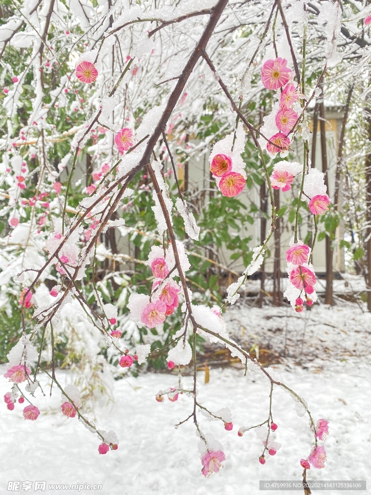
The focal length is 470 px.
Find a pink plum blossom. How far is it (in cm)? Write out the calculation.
Location: (275, 73)
Edges: (267, 88), (282, 58)
Size in the image = √((282 − 267)² + (88 − 58)²) = 34 px
True size ≈ 2.7 cm
Depth = focal length × true size / size in the image = 470 × 2.7 / 34 = 37.3 cm
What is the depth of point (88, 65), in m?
0.385
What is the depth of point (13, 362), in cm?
40.2
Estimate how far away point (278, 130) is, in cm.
39.0
